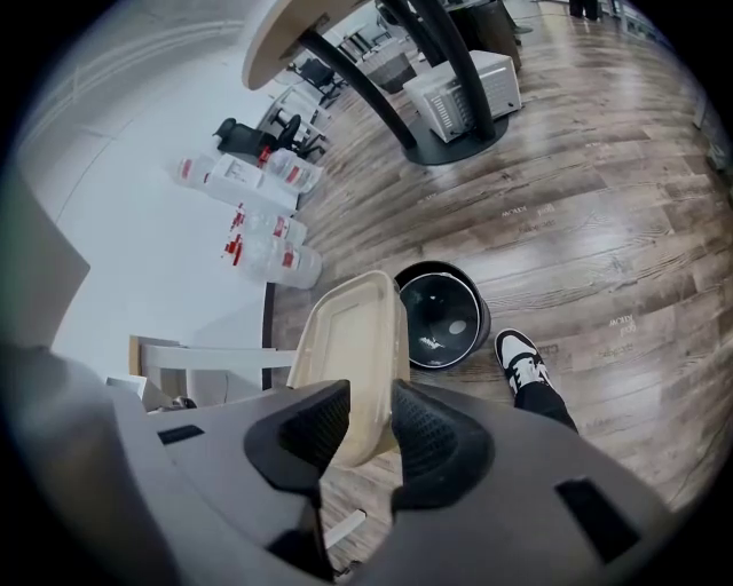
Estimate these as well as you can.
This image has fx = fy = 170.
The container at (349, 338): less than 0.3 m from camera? Yes
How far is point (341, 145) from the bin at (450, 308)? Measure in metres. 1.800 m
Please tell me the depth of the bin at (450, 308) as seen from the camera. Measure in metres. 0.533 m
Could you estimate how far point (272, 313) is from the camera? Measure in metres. 1.585 m
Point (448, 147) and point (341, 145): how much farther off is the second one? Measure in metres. 0.725 m
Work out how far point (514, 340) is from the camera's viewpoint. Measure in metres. 0.393 m
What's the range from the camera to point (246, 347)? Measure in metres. 1.346 m
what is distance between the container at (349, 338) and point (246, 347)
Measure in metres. 1.654 m
